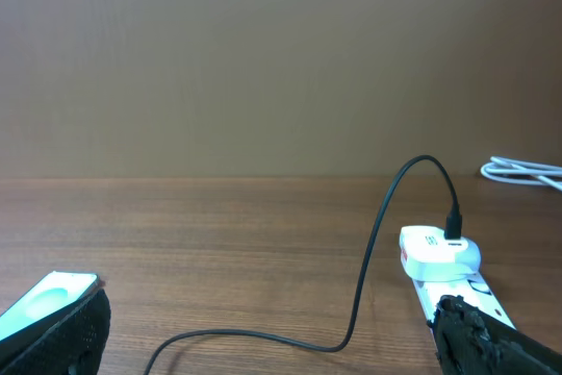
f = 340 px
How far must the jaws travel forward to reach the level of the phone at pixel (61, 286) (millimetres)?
221mm
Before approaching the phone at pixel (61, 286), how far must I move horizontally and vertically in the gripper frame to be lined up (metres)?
0.237m to the left and 0.187m down
